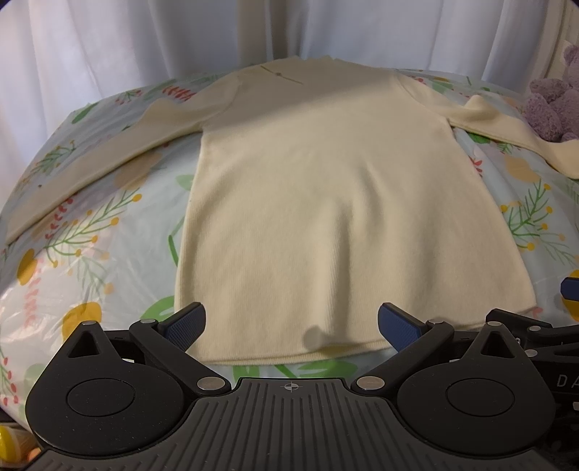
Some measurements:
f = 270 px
point (337,50) z-depth	53.3 cm
measured depth of point (157,337)	8.0 cm
sensor-to-point (156,292) distance	24.1 cm
point (187,237) depth estimate	26.0 cm
measured depth of point (356,91)	42.5 cm
est. distance point (356,91) to point (337,50)	22.0 cm
